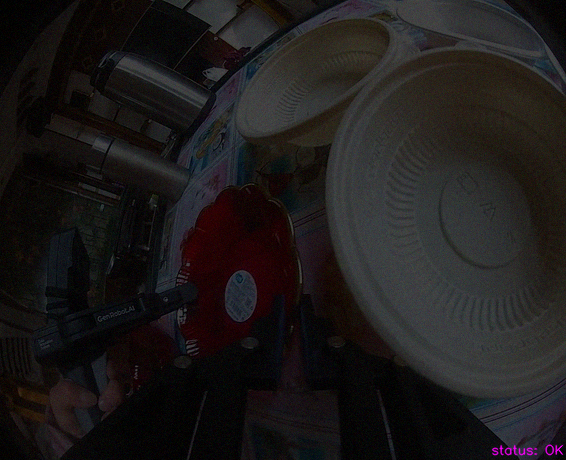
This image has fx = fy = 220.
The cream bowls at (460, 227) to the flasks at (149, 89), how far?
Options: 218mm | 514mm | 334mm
514mm
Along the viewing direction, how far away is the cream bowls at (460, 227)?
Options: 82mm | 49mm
82mm
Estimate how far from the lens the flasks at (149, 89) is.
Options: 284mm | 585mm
284mm
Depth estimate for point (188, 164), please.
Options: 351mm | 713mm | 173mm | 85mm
351mm
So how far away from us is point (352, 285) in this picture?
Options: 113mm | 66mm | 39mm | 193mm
66mm
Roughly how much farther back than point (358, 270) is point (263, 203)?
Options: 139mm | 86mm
86mm
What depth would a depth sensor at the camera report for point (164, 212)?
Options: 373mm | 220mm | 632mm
373mm
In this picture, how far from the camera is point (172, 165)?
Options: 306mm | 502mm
306mm
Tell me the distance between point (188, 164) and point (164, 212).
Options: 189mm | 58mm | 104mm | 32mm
104mm
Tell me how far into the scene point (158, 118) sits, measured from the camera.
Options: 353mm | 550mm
353mm
